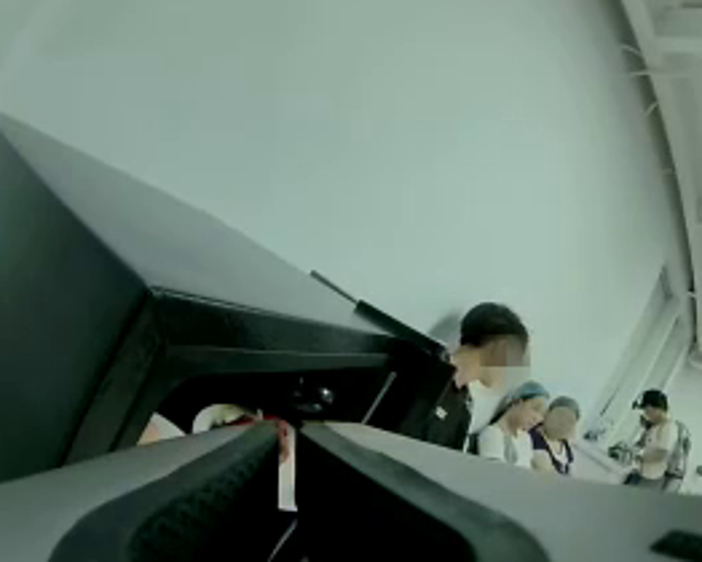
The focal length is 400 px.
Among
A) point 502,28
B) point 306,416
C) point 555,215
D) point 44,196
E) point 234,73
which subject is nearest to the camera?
point 44,196

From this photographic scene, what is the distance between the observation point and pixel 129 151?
70.1cm

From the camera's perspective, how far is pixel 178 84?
0.704 meters

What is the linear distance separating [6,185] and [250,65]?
73.5cm

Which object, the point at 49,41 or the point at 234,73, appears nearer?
the point at 49,41

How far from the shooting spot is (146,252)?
0.483ft

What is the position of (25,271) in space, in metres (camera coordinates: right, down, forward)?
(-0.141, 0.000, 0.143)

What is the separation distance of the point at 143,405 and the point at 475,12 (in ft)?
4.458

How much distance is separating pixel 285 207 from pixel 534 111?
1.053 meters

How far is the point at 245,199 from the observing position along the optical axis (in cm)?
89.1

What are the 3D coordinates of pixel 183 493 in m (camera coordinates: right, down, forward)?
(-0.031, 0.043, 0.072)

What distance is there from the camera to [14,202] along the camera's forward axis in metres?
0.160

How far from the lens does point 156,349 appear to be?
128 millimetres

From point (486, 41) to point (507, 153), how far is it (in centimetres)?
40.1

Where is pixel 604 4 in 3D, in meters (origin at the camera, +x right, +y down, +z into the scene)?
(1.193, -1.192, 1.458)

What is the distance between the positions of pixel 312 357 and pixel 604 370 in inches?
128.58

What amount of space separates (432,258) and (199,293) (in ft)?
4.076

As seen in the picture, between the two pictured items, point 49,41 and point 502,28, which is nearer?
point 49,41

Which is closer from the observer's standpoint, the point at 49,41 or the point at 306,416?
the point at 306,416

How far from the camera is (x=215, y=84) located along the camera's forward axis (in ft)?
2.452

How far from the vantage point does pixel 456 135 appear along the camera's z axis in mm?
1202

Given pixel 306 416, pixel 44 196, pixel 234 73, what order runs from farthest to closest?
pixel 234 73 → pixel 306 416 → pixel 44 196

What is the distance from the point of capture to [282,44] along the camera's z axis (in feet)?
2.608
